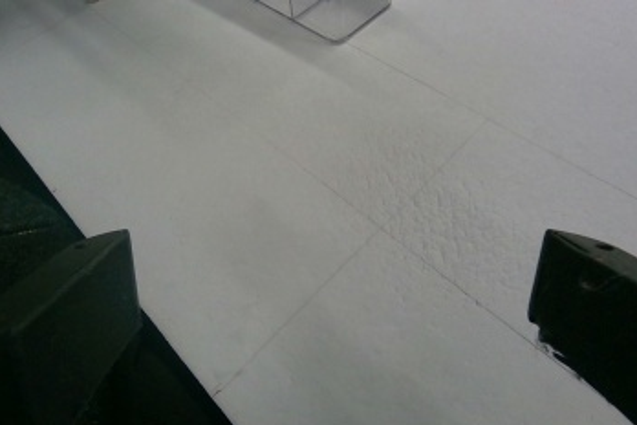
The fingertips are 3 inches off the work surface.
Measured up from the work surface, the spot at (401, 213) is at 0 inches.
